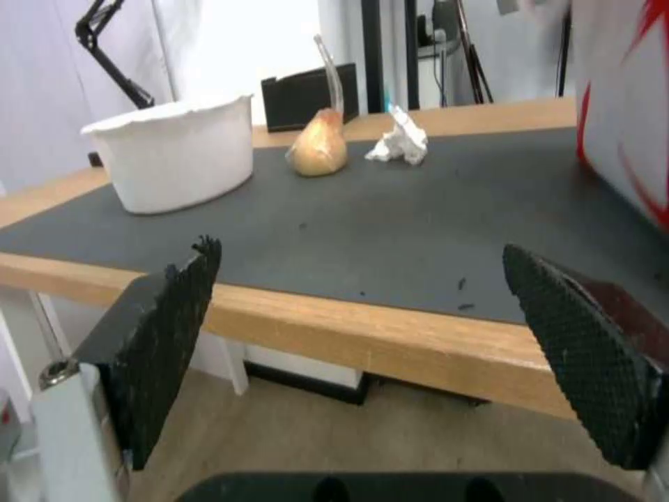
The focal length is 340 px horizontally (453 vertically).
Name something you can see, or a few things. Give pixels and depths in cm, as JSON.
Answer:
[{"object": "table", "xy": [390, 348], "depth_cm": 21.3}]

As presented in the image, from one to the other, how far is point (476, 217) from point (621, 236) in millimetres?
105

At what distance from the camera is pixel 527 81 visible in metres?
2.54

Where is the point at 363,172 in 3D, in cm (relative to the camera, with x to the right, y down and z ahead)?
(3.9, -7.9, 46.2)

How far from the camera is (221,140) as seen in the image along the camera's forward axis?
450 mm

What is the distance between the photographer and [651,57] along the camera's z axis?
177 mm

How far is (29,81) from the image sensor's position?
1.07 meters

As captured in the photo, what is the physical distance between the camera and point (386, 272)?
0.872 feet

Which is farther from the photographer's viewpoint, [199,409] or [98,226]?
[199,409]

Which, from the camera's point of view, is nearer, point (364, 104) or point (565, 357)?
point (565, 357)

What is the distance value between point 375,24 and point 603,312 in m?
1.03

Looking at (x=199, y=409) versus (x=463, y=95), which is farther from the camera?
(x=463, y=95)

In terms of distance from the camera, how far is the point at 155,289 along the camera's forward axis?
9.1 centimetres

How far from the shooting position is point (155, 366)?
0.277 ft

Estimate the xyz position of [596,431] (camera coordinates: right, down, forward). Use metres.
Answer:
(0.063, 0.033, 0.080)

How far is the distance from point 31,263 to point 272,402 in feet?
3.06

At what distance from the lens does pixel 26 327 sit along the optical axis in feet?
2.25

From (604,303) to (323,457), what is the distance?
3.533 ft
